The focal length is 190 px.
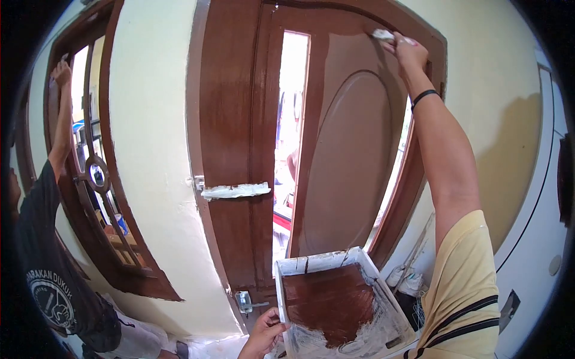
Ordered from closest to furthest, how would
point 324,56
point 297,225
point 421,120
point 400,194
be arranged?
point 421,120, point 324,56, point 297,225, point 400,194

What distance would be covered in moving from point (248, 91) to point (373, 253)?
0.85m

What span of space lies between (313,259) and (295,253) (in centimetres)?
9.5

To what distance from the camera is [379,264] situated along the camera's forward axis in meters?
0.85

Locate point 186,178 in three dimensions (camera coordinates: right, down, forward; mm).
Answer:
(-262, -4, 410)

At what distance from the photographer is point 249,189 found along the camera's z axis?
407 millimetres

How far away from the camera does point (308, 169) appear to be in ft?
1.50

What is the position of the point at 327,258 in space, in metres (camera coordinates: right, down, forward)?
(0.110, 0.239, 0.517)

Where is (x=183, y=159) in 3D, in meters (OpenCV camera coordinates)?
(-0.259, -0.049, 0.388)

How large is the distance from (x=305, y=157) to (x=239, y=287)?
0.52 m

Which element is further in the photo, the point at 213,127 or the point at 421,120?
the point at 213,127

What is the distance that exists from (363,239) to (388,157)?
0.35 m

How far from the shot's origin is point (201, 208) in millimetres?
460

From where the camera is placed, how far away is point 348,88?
0.39m

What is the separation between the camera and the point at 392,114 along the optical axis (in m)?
0.46

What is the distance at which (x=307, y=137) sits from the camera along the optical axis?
0.41m

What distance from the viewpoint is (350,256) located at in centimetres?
53.3

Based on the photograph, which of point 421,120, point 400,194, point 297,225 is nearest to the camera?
point 421,120

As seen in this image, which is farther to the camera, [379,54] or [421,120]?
[379,54]

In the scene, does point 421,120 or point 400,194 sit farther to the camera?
point 400,194

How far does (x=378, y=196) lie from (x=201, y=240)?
23.64 inches

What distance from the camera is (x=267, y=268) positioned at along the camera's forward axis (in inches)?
23.17

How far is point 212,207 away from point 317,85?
0.37 m
